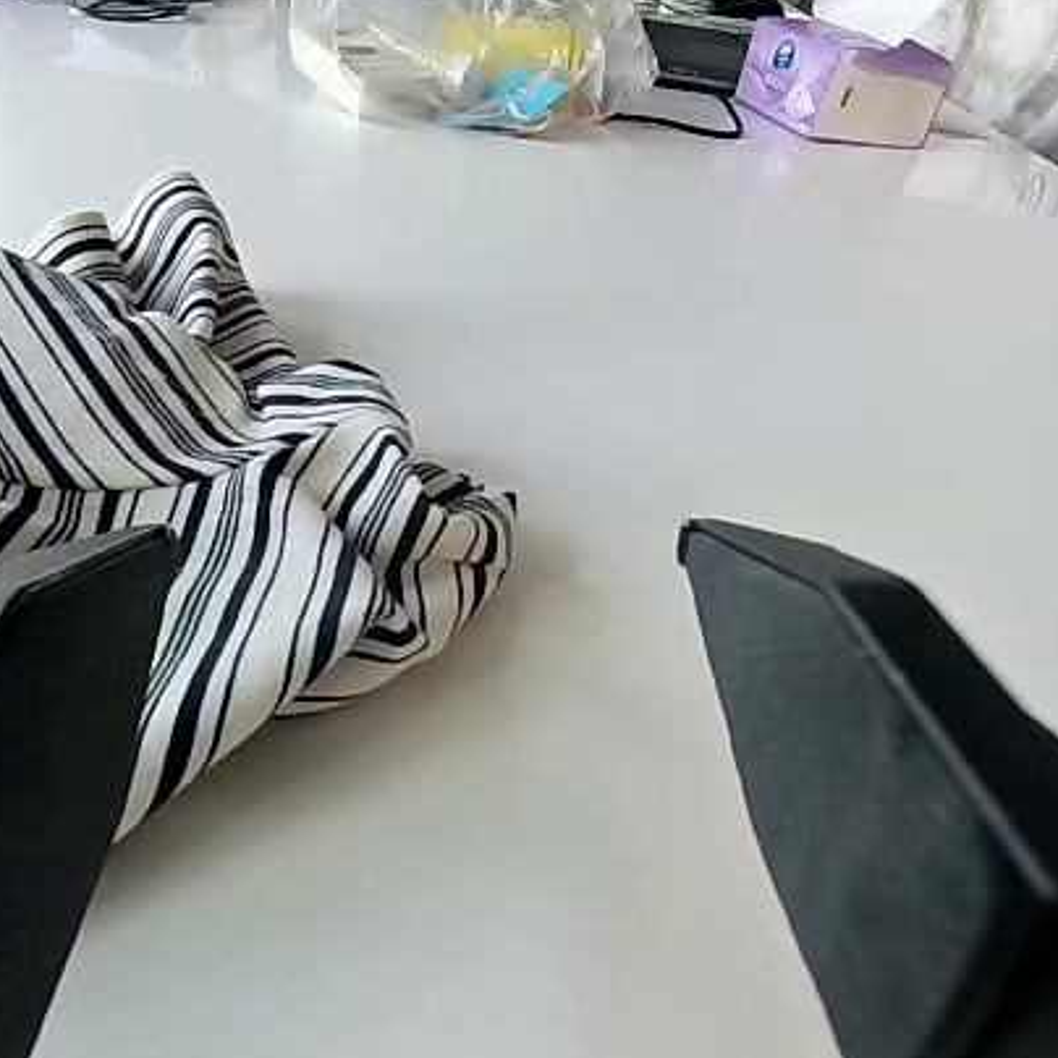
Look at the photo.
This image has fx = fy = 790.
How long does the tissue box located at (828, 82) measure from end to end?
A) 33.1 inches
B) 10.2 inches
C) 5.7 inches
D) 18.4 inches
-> C
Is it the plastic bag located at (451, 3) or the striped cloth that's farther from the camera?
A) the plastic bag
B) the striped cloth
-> A
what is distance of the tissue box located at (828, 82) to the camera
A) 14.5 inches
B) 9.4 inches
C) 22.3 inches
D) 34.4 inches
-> C
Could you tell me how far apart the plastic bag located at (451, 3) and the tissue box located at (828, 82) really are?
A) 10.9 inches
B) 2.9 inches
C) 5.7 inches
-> A
